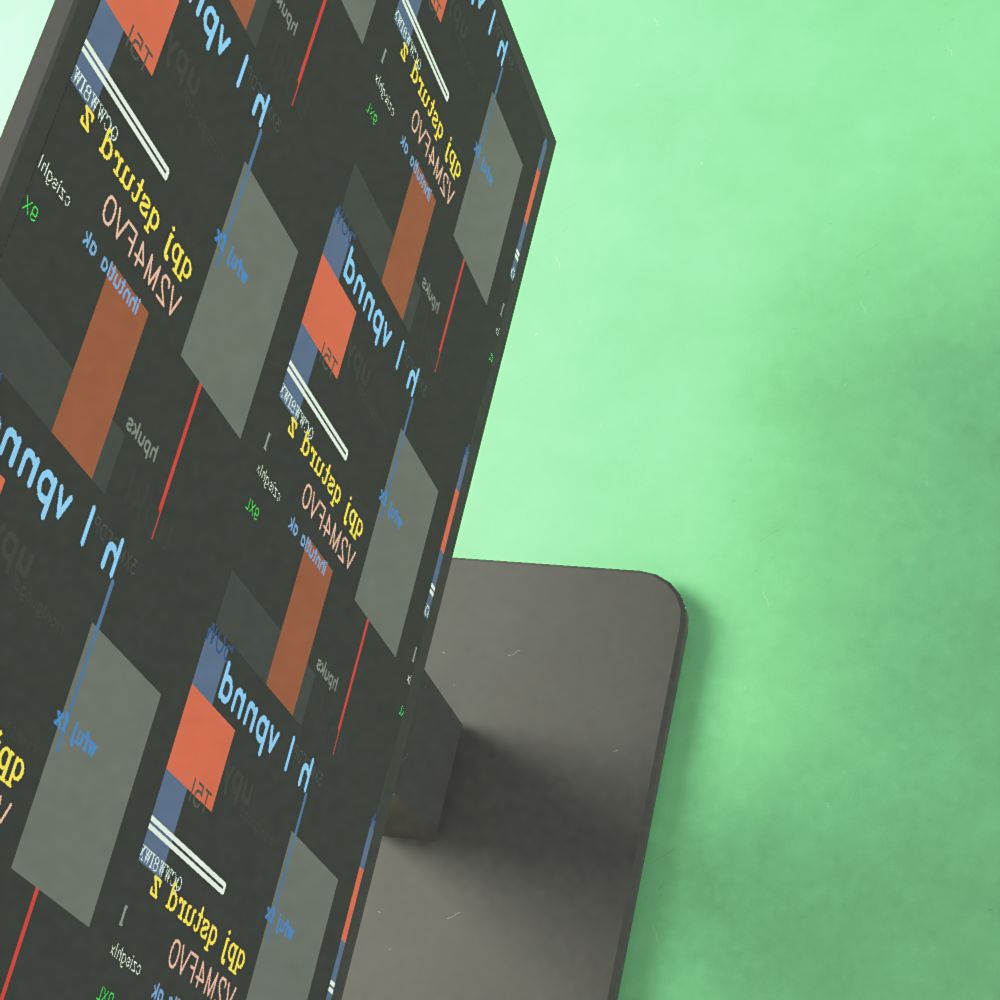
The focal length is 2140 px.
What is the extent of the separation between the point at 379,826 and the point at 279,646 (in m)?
0.13

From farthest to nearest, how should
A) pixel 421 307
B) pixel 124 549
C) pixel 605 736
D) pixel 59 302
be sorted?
pixel 605 736
pixel 421 307
pixel 124 549
pixel 59 302

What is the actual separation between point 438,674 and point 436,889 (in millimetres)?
101

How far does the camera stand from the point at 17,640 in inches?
22.72

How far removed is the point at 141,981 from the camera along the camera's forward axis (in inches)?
25.75

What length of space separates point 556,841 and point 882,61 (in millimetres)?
437

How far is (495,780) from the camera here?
921mm

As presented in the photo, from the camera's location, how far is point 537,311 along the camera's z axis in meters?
1.05

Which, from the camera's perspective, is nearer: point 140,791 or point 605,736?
point 140,791

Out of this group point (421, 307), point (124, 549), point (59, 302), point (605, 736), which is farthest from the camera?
point (605, 736)

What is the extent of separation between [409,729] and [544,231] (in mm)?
309

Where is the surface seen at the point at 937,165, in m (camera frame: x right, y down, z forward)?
(0.211, -0.162, 1.032)

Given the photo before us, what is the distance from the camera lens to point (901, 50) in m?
1.07

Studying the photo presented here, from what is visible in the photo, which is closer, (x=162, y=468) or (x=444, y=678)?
(x=162, y=468)

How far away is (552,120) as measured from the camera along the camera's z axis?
3.647 feet

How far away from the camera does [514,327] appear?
3.450ft

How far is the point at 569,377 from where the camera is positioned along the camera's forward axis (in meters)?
1.03

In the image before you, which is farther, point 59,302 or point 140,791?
point 140,791

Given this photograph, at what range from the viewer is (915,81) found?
1.06 m

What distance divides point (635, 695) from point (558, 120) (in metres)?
0.34

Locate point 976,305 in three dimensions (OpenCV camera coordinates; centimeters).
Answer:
(22.0, -9.0, 98.7)

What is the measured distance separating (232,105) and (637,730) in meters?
0.36

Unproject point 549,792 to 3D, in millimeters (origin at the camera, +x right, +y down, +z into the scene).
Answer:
(21, 125, 911)
